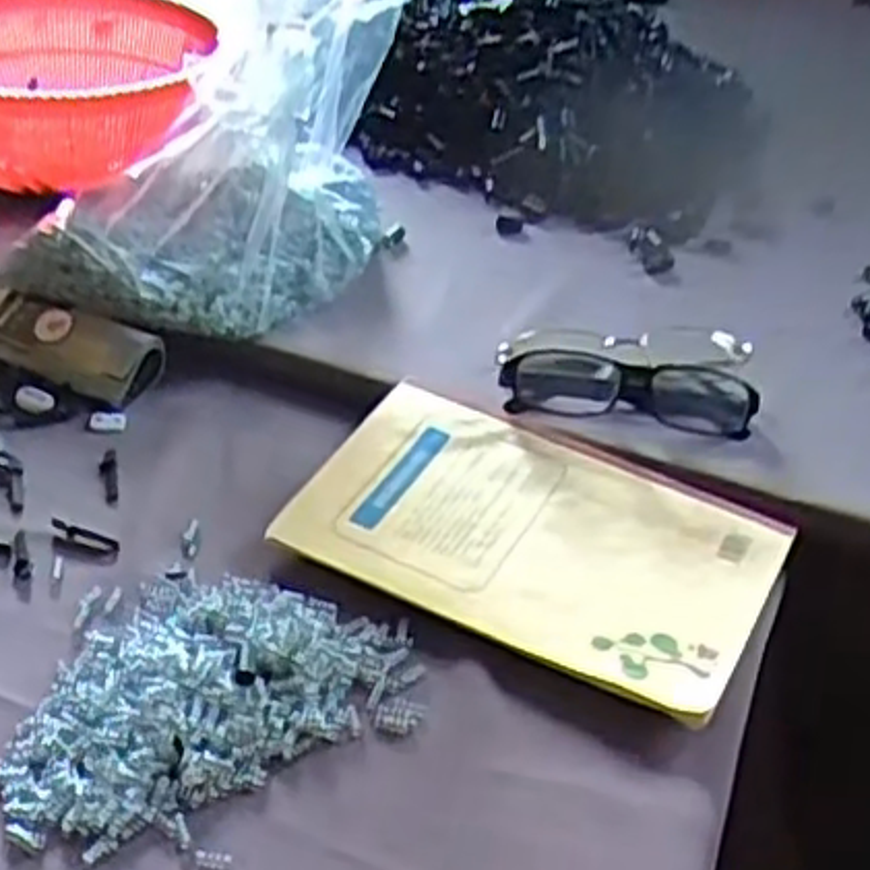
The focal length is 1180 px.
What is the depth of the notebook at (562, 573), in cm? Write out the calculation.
Edges: (327, 459), (753, 634)
True span ≈ 21.2 cm
Span in the image = sqrt((753 - 327)^2 + (634 - 459)^2) = 461 px
Distance = focal length * true span / span in the image = 1180 * 21.2 / 461 = 54.3 cm
